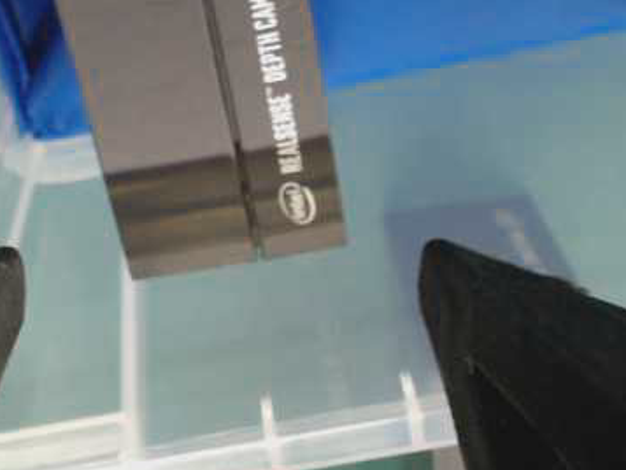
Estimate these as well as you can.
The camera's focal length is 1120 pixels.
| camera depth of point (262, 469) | 23.7 centimeters |
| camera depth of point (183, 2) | 23.2 centimeters |
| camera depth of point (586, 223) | 28.8 centimeters |
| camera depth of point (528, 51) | 34.5 centimeters |
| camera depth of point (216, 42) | 24.0 centimeters |
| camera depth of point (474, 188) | 30.7 centimeters |
